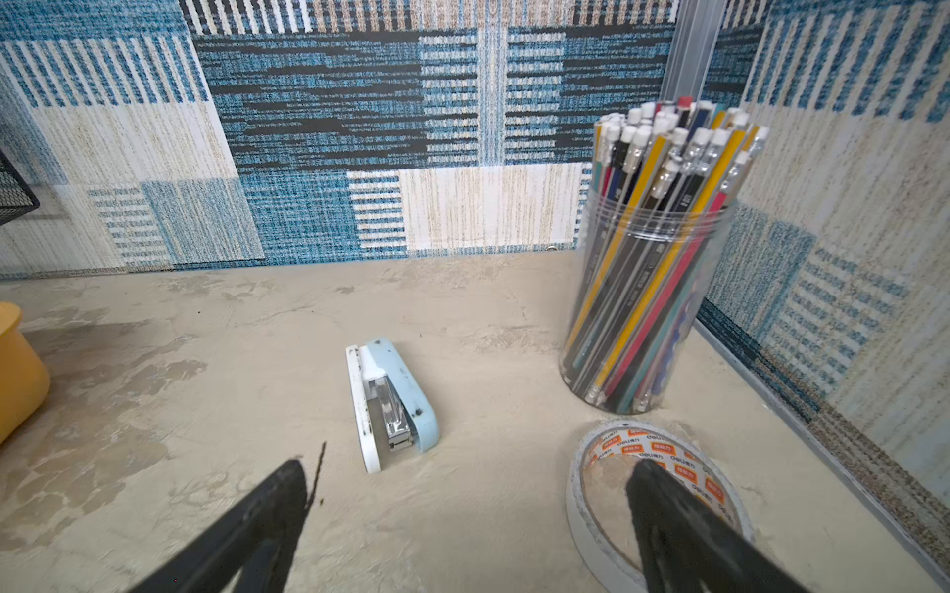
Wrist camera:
How far should the end effector advance along its axis to be level with the tape roll?
1) 5.6 cm
2) 9.7 cm
=> 2
left or right to line up w/ the tape roll?
1) right
2) left
=> 1
